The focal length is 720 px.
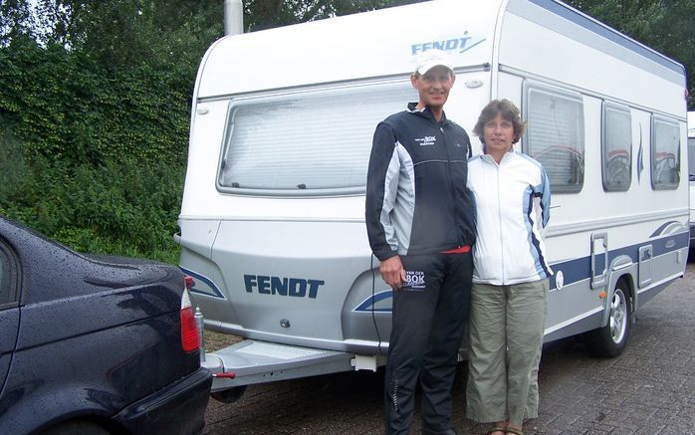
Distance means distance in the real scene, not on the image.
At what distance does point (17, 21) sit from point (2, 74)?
255 centimetres

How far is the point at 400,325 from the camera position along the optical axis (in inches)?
149

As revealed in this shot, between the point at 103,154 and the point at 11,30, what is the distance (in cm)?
288

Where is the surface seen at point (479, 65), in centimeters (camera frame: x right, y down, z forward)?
(77, -89, 420)

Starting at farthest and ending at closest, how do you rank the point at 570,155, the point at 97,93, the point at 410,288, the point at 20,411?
the point at 97,93 → the point at 570,155 → the point at 410,288 → the point at 20,411

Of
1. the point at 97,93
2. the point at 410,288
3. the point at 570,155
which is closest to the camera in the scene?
the point at 410,288

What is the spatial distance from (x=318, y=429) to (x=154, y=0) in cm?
1327

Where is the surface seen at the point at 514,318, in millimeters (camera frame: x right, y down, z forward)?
(922, 556, 4000)

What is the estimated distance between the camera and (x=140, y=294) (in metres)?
3.12

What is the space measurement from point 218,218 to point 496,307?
1.95m

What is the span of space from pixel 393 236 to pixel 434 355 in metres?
0.72

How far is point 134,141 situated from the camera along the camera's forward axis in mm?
12312

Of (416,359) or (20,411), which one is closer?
(20,411)

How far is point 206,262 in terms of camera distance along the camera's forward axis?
477 cm

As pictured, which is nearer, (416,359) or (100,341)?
(100,341)

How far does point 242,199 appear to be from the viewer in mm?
4914

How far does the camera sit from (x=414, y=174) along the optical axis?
376cm

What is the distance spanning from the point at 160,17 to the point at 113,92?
5654 millimetres

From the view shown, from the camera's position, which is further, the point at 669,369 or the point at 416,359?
the point at 669,369

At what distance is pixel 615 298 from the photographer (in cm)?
607

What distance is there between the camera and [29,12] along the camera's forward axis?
41.9 ft

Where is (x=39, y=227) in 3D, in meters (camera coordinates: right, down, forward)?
(-3.78, 0.12, 8.88)

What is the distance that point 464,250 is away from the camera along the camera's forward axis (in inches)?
152
